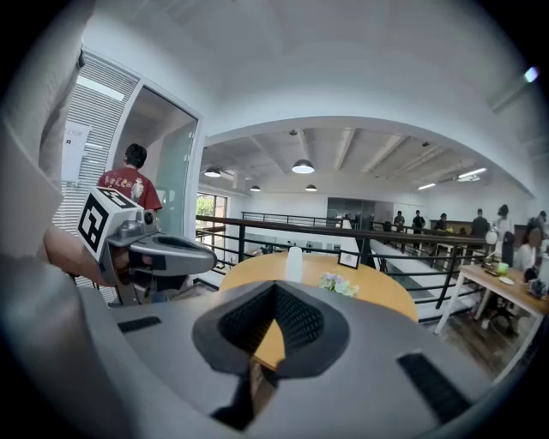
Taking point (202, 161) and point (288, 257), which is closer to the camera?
point (288, 257)

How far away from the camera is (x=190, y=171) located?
1.24 meters

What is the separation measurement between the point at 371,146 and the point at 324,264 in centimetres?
411.5

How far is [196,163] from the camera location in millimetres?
1300

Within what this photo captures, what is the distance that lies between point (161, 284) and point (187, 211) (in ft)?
4.68

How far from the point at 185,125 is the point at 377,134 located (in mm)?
3992

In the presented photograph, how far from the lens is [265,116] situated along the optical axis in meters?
1.11

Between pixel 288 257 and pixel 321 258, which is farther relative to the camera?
pixel 321 258

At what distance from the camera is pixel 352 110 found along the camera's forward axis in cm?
84.0

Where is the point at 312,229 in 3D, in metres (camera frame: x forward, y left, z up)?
(1.017, -0.316, -0.083)

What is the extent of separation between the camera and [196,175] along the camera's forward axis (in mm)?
1347

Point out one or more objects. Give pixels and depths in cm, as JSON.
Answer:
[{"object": "vase", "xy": [294, 265], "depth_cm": 44.1}]

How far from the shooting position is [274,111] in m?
1.07

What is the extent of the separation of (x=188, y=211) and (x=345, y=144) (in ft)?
13.47

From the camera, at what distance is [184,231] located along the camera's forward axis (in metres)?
1.28

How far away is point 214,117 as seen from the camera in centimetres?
130.8

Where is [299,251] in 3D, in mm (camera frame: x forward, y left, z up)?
(450, -94, -117)

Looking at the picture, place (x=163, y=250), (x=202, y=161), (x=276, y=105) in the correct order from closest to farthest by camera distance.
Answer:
1. (x=163, y=250)
2. (x=276, y=105)
3. (x=202, y=161)
